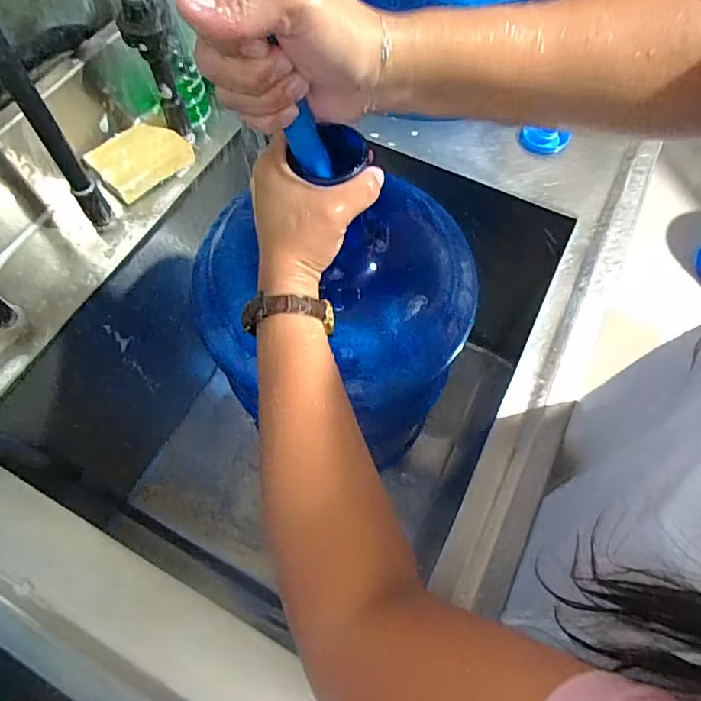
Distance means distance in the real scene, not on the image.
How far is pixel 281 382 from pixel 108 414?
463 millimetres

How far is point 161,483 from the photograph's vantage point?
76.8 cm

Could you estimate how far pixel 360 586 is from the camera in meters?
0.242

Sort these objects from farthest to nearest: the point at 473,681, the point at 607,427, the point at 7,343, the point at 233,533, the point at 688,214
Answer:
the point at 688,214
the point at 233,533
the point at 7,343
the point at 607,427
the point at 473,681

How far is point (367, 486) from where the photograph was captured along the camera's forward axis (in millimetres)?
275

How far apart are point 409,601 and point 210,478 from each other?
58.7 cm

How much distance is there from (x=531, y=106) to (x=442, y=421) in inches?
22.78

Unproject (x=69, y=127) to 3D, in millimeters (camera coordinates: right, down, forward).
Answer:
(-323, -255, 559)

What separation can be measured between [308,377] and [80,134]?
481 millimetres

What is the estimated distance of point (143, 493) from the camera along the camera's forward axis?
0.765 metres

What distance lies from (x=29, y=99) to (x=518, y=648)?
0.534 m

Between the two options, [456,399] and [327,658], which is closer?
[327,658]

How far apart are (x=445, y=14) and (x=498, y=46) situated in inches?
1.30

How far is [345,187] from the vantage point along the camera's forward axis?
1.003 feet

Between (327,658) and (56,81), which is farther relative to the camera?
(56,81)

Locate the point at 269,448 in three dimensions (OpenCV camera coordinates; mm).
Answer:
(-45, 55, 275)

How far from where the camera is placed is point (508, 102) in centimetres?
28.4

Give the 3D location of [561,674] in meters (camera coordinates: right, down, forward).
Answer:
(0.086, 0.132, 0.199)

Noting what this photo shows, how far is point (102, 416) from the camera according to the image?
64.5 centimetres

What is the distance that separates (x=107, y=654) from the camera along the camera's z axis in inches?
14.75

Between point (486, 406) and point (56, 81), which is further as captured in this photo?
point (486, 406)

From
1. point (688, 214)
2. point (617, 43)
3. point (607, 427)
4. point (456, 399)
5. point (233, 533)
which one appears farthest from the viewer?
point (688, 214)

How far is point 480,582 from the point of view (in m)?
0.383
